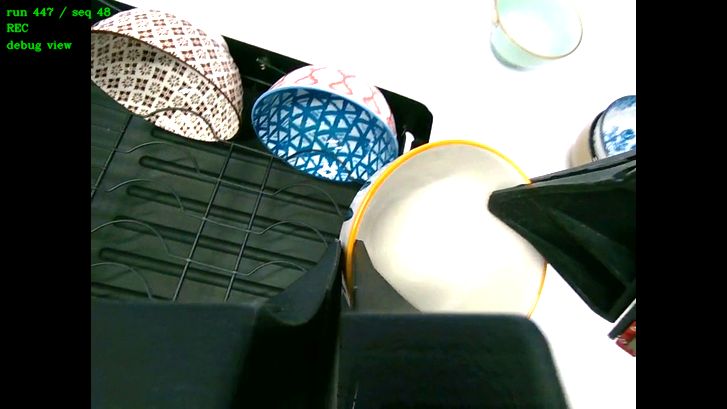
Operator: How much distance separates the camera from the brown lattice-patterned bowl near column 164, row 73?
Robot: 28.7 cm.
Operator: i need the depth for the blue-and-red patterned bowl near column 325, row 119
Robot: 30.7 cm.
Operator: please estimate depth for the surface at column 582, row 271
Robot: 15.3 cm.
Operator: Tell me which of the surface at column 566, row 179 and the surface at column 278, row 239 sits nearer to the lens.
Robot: The surface at column 566, row 179.
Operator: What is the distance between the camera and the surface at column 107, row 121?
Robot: 31.2 cm.
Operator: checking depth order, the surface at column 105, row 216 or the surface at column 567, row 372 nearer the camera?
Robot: The surface at column 105, row 216.
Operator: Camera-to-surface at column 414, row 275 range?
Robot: 19.4 cm.
